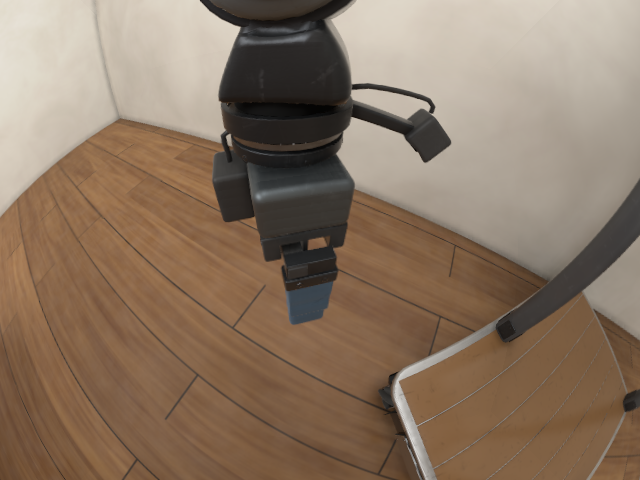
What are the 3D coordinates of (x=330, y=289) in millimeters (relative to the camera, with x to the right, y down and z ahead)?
(7, 32, 161)

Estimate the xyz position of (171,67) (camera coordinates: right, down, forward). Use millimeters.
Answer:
(-703, -816, 852)

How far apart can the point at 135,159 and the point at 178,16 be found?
71.7cm

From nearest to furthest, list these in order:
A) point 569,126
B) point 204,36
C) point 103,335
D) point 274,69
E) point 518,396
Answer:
point 274,69
point 518,396
point 569,126
point 103,335
point 204,36

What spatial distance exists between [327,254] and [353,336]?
0.477 m

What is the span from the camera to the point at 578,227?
498 mm

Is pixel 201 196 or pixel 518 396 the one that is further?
pixel 201 196

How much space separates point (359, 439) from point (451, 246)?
2.068ft

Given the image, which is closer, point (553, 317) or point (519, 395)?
point (519, 395)

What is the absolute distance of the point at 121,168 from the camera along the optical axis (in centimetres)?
94.0

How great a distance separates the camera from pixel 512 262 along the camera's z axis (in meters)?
0.726

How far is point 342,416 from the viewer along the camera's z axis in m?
0.434

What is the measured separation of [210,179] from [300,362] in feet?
2.407

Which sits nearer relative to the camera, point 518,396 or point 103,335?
point 518,396

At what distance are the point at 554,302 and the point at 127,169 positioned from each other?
153.4 centimetres

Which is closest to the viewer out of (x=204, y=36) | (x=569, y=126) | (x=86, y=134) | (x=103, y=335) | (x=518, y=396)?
(x=518, y=396)

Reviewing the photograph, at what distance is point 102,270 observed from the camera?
1.942ft

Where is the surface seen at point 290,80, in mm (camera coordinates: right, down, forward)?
(-11, -61, 83)

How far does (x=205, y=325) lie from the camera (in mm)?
539

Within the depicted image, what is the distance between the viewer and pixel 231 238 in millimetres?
714

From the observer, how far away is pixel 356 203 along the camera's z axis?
0.846 meters

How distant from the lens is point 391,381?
0.383 m

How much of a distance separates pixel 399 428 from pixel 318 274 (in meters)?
0.423
